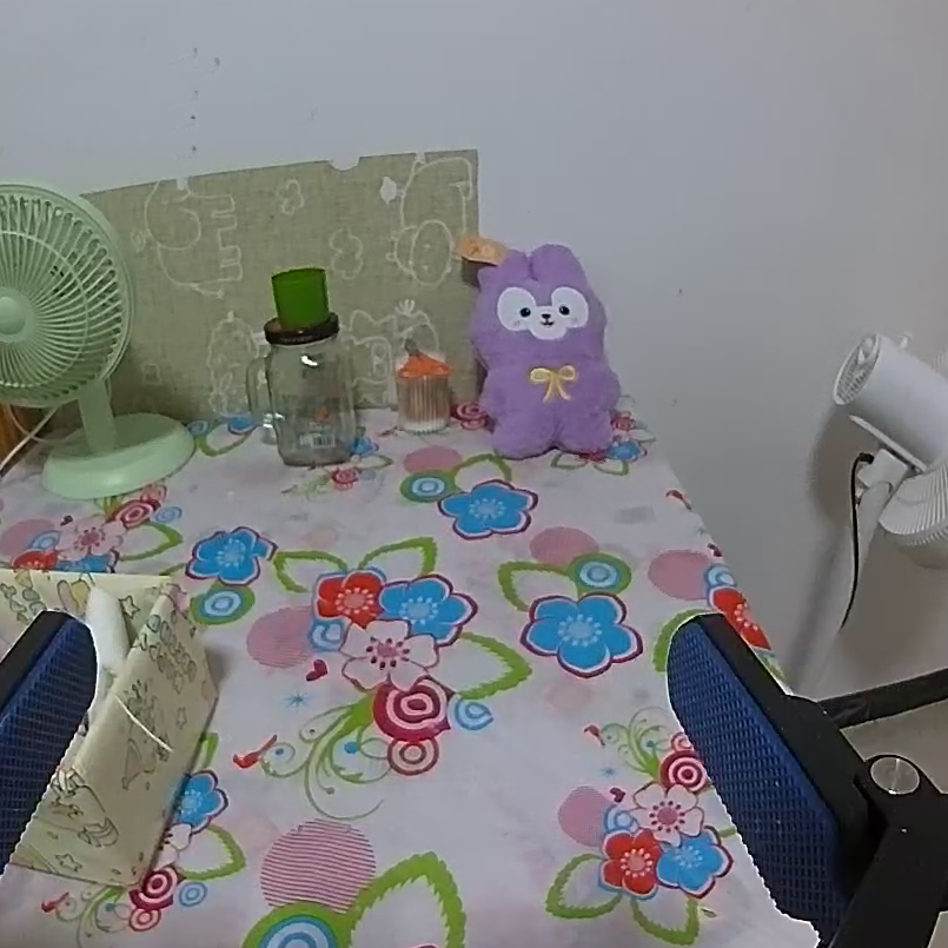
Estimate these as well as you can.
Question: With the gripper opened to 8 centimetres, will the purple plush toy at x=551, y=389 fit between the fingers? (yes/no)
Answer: No

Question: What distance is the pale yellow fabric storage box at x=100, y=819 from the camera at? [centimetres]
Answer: 27.2 centimetres

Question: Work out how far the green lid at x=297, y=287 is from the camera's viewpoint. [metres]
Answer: 0.666 metres

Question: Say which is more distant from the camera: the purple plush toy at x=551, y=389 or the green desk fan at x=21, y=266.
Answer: The purple plush toy

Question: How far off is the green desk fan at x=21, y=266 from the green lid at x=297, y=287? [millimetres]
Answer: 254 millimetres

